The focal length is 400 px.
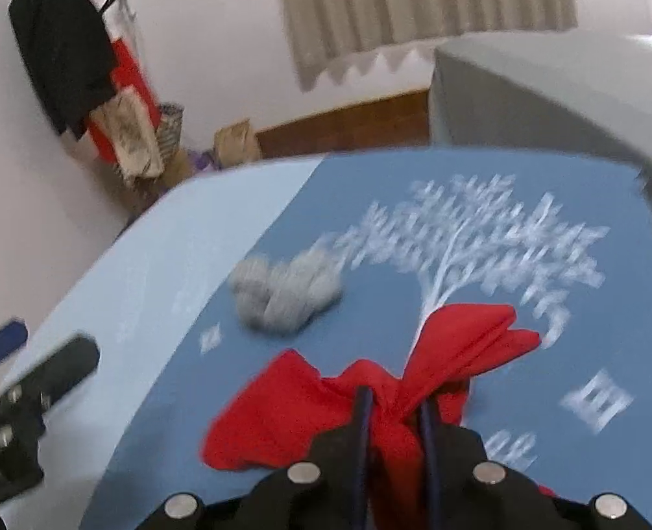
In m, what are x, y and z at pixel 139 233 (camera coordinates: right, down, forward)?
(-0.245, -0.045, 0.480)

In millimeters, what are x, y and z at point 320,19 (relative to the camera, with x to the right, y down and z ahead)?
(-81, -1212, 1696)

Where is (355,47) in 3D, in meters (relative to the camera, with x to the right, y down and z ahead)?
(0.102, -1.096, 1.782)

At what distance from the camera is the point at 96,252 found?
142.8 centimetres

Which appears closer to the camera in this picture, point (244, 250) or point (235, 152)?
point (244, 250)

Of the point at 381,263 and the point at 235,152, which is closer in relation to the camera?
the point at 381,263

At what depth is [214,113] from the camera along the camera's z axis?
6.621ft

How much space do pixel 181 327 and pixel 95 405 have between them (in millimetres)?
95

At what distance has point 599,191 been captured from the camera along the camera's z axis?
0.270 meters

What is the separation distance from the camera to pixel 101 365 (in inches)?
11.35

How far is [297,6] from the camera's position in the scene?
5.405 feet

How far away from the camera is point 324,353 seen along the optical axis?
0.740ft

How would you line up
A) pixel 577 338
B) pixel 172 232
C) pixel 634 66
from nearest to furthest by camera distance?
pixel 577 338
pixel 172 232
pixel 634 66

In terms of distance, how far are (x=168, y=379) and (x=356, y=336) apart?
0.440ft

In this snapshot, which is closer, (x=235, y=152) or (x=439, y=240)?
(x=439, y=240)

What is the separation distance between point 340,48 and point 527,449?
199.5 cm

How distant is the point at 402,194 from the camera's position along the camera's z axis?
33.9cm

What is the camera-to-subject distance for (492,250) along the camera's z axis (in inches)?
9.86

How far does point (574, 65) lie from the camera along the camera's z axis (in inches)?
30.59

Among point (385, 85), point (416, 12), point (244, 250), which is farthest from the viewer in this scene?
point (385, 85)

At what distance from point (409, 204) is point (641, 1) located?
8.840 feet

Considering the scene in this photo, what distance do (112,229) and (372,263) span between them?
1623mm

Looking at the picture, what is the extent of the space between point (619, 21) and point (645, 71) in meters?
1.636
